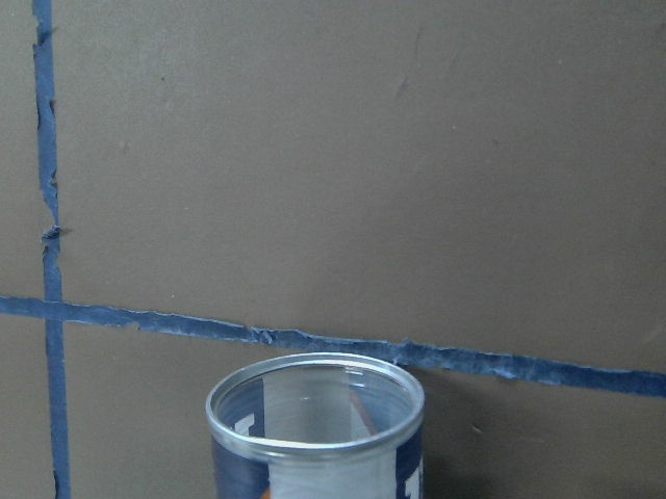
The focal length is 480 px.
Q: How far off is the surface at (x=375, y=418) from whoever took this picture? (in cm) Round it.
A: 20 centimeters.
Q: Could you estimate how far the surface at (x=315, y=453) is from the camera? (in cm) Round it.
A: 14 centimeters.
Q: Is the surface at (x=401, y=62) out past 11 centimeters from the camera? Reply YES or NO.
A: YES.
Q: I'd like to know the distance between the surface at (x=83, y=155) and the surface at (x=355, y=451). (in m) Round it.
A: 0.18 meters.
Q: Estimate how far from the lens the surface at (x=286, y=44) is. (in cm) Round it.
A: 20 centimeters.
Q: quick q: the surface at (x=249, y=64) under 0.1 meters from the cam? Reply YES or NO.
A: NO.
